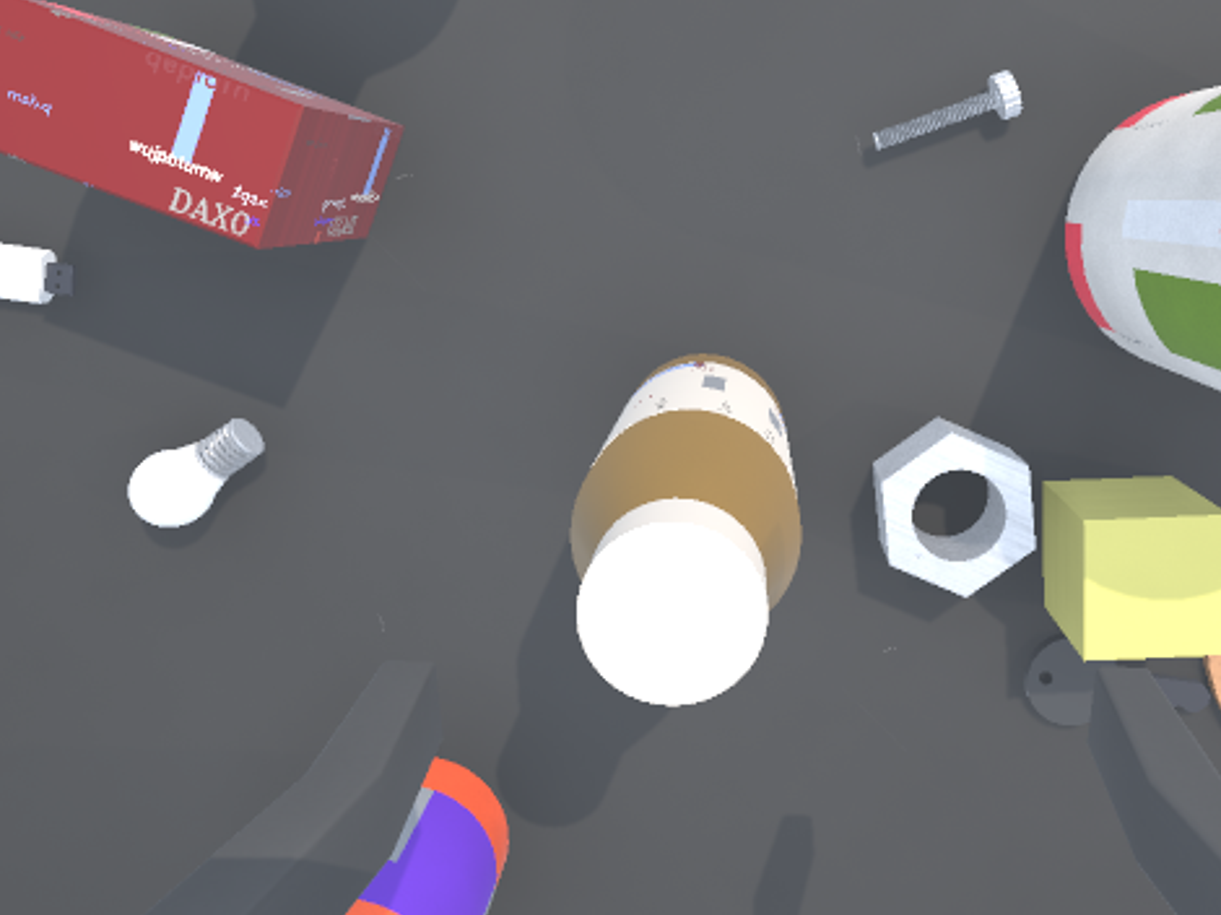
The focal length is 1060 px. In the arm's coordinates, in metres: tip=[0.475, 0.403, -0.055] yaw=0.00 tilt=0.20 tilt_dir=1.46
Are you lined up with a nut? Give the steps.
Nut: pixel (975, 544)
Going straight down, the gripper lands at: (761, 613)
Offset right in the picture: about 0.059 m
Offset up in the picture: about -0.016 m (measured in the arm's xy plane; from this camera angle, the point appears above the landing spot)
Picture right, in the arm's axes = (cos(yaw), sin(yaw)) = (cos(0.00), sin(0.00)) = (1.000, 0.000)
Picture up, in the arm's axes = (-sin(yaw), cos(yaw)) = (0.000, 1.000)
Move = offset right * picture right + offset up * picture up = 0.059 * (1.000, 0.000) + (-0.016) * (0.000, 1.000) = (0.059, -0.016) m
New position = tip + move = (0.475, 0.403) + (0.059, -0.016) = (0.534, 0.387) m
Length of the move = sqrt(0.059^2 + (-0.016)^2) = 0.061 m
Lined up (within 0.02 m)? 0.061 >= 0.02, so no
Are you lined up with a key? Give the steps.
Key: pixel (1074, 684)
Going straight down, the gripper lands at: (761, 613)
Offset right in the picture: about 0.090 m
Offset up in the picture: about -0.060 m
Picture right, in the arm's axes = (cos(yaw), sin(yaw)) = (cos(0.00), sin(0.00)) = (1.000, 0.000)
Picture up, in the arm's axes = (-sin(yaw), cos(yaw)) = (0.000, 1.000)
Move = offset right * picture right + offset up * picture up = 0.090 * (1.000, 0.000) + (-0.060) * (0.000, 1.000) = (0.090, -0.060) m
New position = tip + move = (0.475, 0.403) + (0.090, -0.060) = (0.565, 0.343) m
Length of the move = sqrt(0.090^2 + (-0.060)^2) = 0.108 m
Lined up (within 0.02 m)? 0.108 >= 0.02, so no
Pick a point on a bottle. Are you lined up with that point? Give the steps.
Bottle: pixel (687, 534)
Going straight down, the gripper lands at: (761, 613)
Offset right in the picture: about -0.012 m
Offset up in the picture: about 0.025 m
Picture right, in the arm's axes = (cos(yaw), sin(yaw)) = (cos(0.00), sin(0.00)) = (1.000, 0.000)
Picture up, in the arm's axes = (-sin(yaw), cos(yaw)) = (0.000, 1.000)
Move = offset right * picture right + offset up * picture up = -0.012 * (1.000, 0.000) + 0.025 * (0.000, 1.000) = (-0.012, 0.025) m
New position = tip + move = (0.475, 0.403) + (-0.012, 0.025) = (0.463, 0.428) m
Length of the move = sqrt((-0.012)^2 + 0.025^2) = 0.028 m
Lined up (within 0.02 m)? 0.028 >= 0.02, so no
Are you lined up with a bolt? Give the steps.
Bolt: pixel (996, 100)
Going straight down, the gripper lands at: (761, 613)
Offset right in the picture: about 0.062 m
Offset up in the picture: about 0.102 m
Picture right, in the arm's axes = (cos(yaw), sin(yaw)) = (cos(0.00), sin(0.00)) = (1.000, 0.000)
Picture up, in the arm's axes = (-sin(yaw), cos(yaw)) = (0.000, 1.000)
Move = offset right * picture right + offset up * picture up = 0.062 * (1.000, 0.000) + 0.102 * (0.000, 1.000) = (0.062, 0.102) m
New position = tip + move = (0.475, 0.403) + (0.062, 0.102) = (0.537, 0.505) m
Length of the move = sqrt(0.062^2 + 0.102^2) = 0.119 m
Lined up (within 0.02 m)? 0.119 >= 0.02, so no
